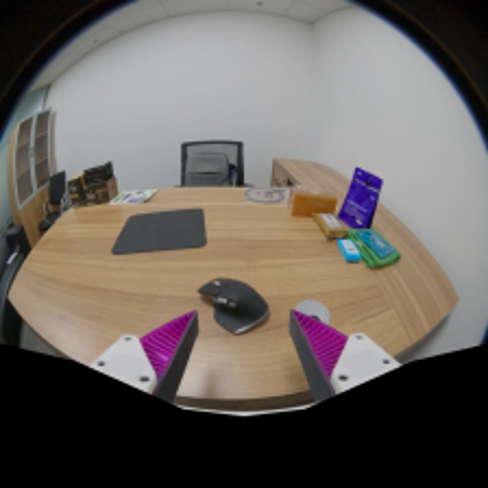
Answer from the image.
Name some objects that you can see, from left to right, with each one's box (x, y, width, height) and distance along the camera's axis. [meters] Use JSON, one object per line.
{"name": "brown cardboard box", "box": [85, 176, 33, 29], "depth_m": 0.605}
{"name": "black mouse pad", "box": [111, 209, 96, 46], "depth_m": 0.509}
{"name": "black office chair", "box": [181, 139, 63, 48], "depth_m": 1.092}
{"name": "black computer mouse", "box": [198, 279, 72, 54], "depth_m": 0.287}
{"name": "orange box", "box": [288, 187, 50, 31], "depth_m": 0.573}
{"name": "silver disc", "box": [294, 301, 37, 24], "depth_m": 0.312}
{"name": "small blue box", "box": [338, 240, 24, 21], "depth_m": 0.427}
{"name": "green wet wipes pack", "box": [355, 229, 41, 30], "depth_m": 0.462}

